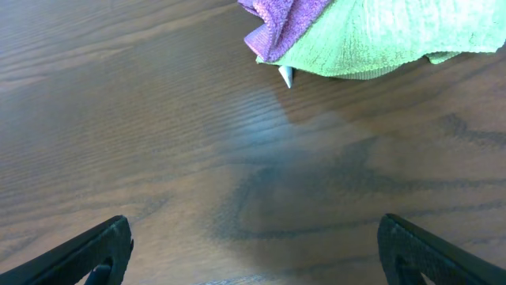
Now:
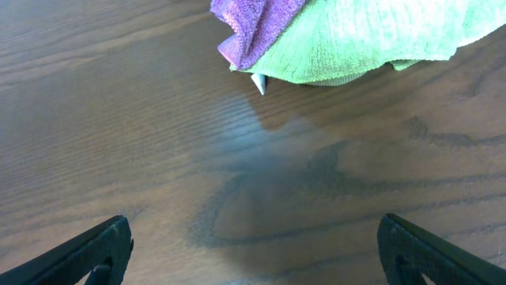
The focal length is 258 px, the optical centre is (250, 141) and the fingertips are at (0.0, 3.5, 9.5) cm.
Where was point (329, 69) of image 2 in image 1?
[362, 61]
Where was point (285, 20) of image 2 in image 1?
[316, 11]
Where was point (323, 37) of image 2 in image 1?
[357, 28]
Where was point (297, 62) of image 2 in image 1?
[327, 55]
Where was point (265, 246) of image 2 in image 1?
[290, 241]
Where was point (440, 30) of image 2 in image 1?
[489, 19]
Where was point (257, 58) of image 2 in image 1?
[285, 50]
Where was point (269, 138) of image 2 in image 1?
[295, 132]
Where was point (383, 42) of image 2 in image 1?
[423, 32]
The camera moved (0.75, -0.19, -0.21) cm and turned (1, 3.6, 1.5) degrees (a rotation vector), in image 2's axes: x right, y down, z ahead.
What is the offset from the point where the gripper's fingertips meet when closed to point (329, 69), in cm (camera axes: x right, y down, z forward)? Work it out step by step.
Match in image 1: (362, 61)
Lens distortion: small
With the camera's turn undone = (362, 61) rotated by (-1, -3.6, -1.5) degrees = (341, 65)
Parallax in x = 341 - 329 = 12 px
Pixels from centre = 341 - 250 = 91 px
Depth = (focal length * move right - pixels from centre * move ahead) / parallax = (258 * 0.75 - 91 * (-0.21)) / 12 = (193.5 - (-19.11)) / 12 = 212.61 / 12 = 17.7 cm
Right of the camera = (x - centre x) * depth / focal length = (329 - 250) * 17.7 / 258 = 5.4 cm
Down from the camera = (y - centre y) * depth / focal length = (69 - 141) * 17.7 / 258 = -4.9 cm
From the fingertips = (right, down, depth) - fingertips = (5.4, -4.9, 17.7) - (0.0, 3.5, 9.5) = (5.4, -8.4, 8.2) cm
Is that point where the fingertips would close? no
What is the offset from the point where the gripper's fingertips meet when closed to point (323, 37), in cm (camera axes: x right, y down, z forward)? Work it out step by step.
Match in image 1: (357, 28)
Lens distortion: small
With the camera's turn undone = (357, 28) rotated by (-1, -3.6, -1.5) degrees = (335, 33)
Parallax in x = 335 - 323 = 12 px
Pixels from centre = 335 - 250 = 85 px
Depth = (focal length * move right - pixels from centre * move ahead) / parallax = (258 * 0.75 - 85 * (-0.21)) / 12 = (193.5 - (-17.85)) / 12 = 211.35 / 12 = 17.6 cm
Right of the camera = (x - centre x) * depth / focal length = (323 - 250) * 17.6 / 258 = 5.0 cm
Down from the camera = (y - centre y) * depth / focal length = (37 - 141) * 17.6 / 258 = -7.1 cm
From the fingertips = (right, down, depth) - fingertips = (5.0, -7.1, 17.6) - (0.0, 3.5, 9.5) = (5.0, -10.6, 8.1) cm
Is that point where the fingertips would close? no
